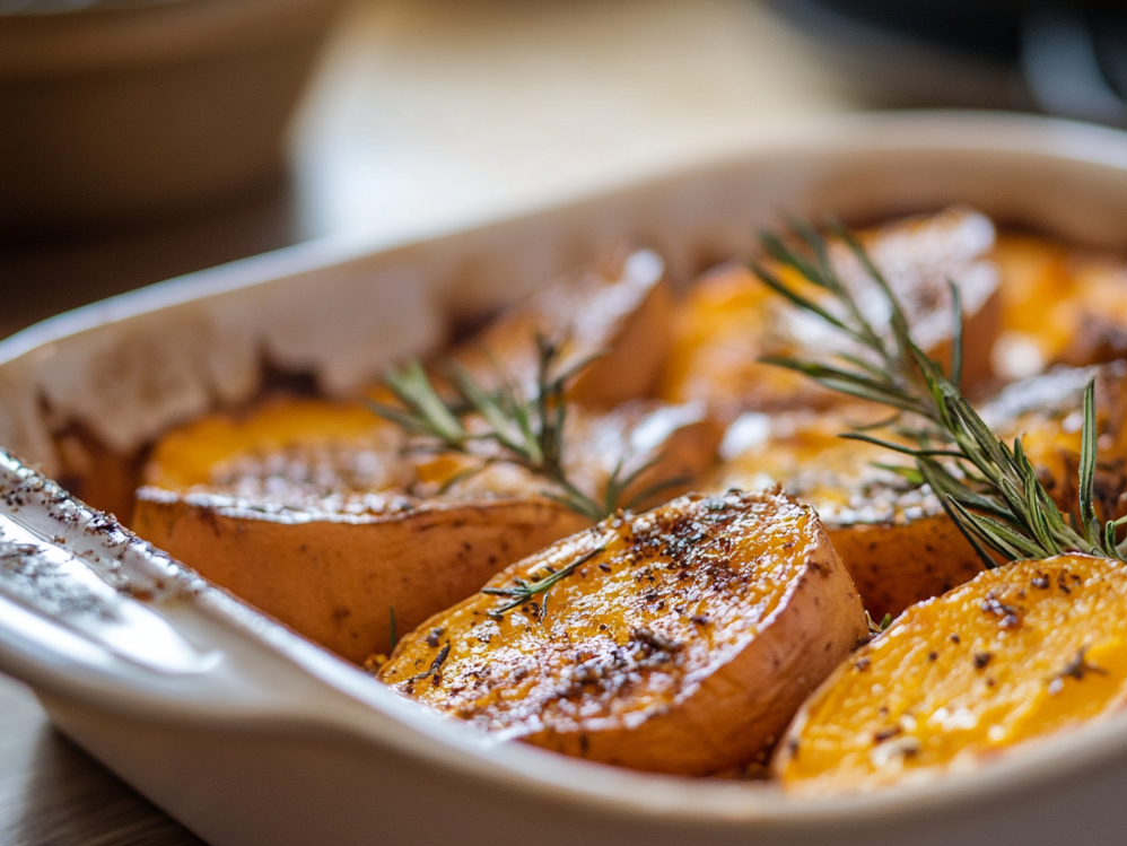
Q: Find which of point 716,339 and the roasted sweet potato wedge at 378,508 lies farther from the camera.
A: point 716,339
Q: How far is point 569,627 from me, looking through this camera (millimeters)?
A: 288mm
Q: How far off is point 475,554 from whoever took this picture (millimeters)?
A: 313mm
